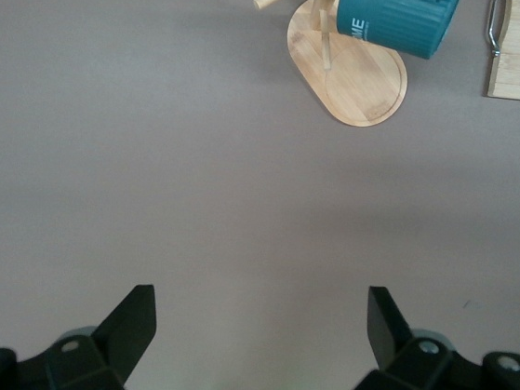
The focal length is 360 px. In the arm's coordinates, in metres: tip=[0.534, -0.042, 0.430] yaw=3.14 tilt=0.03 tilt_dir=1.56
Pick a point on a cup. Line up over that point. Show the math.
Cup: at (397, 12)
Spot straight below the gripper: (278, 177)
Error right in the picture ≈ 0.115 m
Error up in the picture ≈ 0.181 m
Picture right, in the arm's axes = (cos(yaw), sin(yaw)) = (cos(3.14), sin(3.14)) = (-1.000, 0.002)
Picture up, in the arm's axes = (-sin(yaw), cos(yaw)) = (-0.002, -1.000)
Move = error right × picture right + error up × picture up = 0.115 × (-1.000, 0.002) + 0.181 × (-0.002, -1.000) = (-0.115, -0.181) m
Goal = tip + move = (0.534, -0.042) + (-0.115, -0.181) = (0.419, -0.223) m
Distance to move = √((-0.115)² + (-0.181)²) = 0.214 m
Lined up before the move (within 0.02 m)? 0.214 ≥ 0.02, so no
